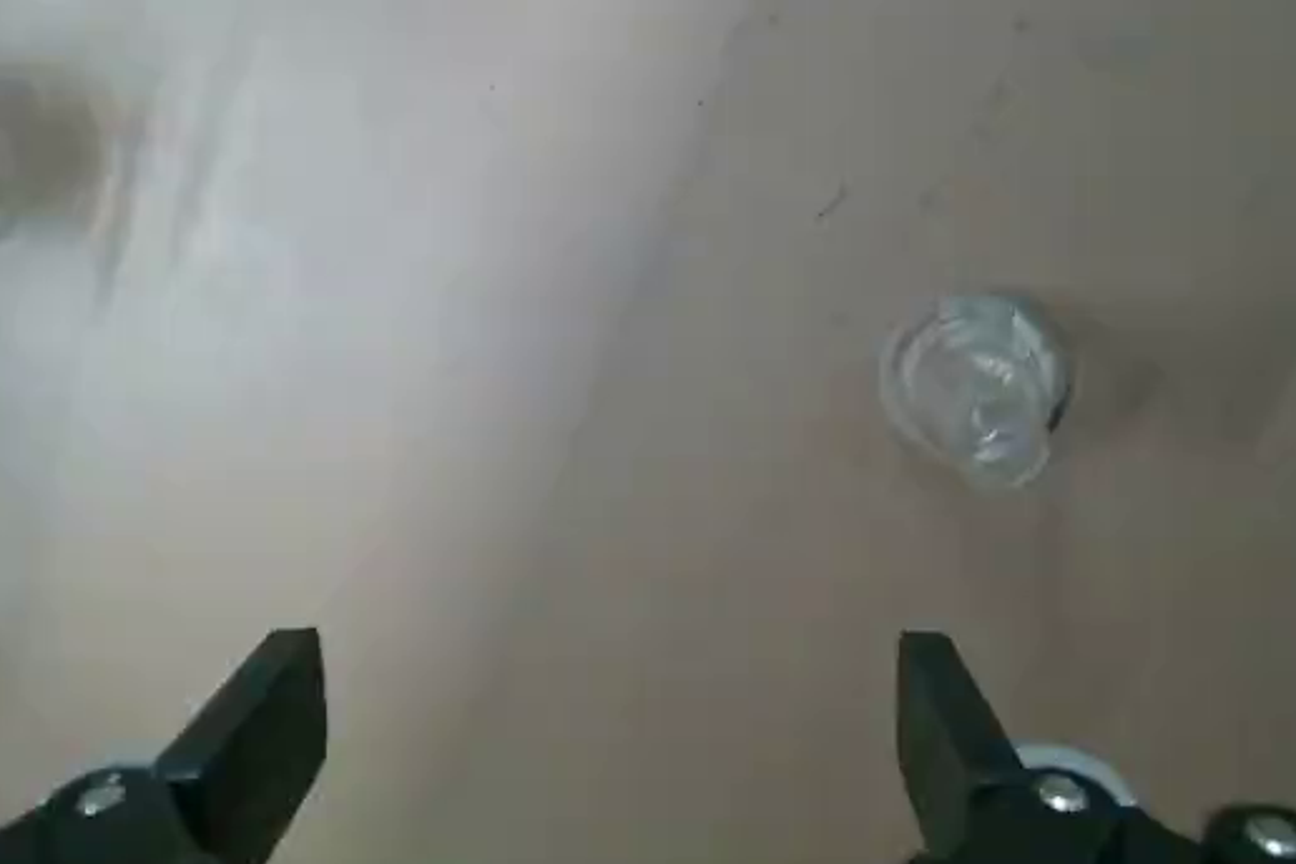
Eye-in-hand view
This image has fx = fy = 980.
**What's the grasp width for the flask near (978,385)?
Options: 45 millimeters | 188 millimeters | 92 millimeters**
92 millimeters

